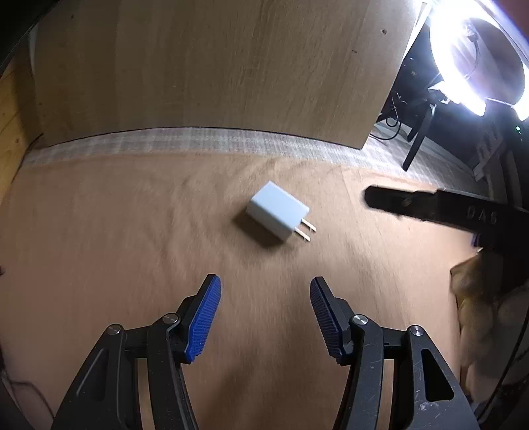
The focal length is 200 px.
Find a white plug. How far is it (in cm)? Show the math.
Position in the image: (280, 212)
Endpoints: (271, 232), (295, 198)
Apparent span = √((295 - 271)² + (232 - 198)²) = 42 px
Real span ≈ 3.8 cm
Depth = focal length · real span / apparent span = 200 · 3.8 / 42 = 18.1 cm
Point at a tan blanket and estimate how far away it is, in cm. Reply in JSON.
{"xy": [103, 240], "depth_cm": 14.2}
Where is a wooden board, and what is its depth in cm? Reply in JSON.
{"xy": [307, 67], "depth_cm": 18.6}
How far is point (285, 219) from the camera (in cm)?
16.9
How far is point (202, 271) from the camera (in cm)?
15.6
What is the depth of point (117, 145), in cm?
19.5
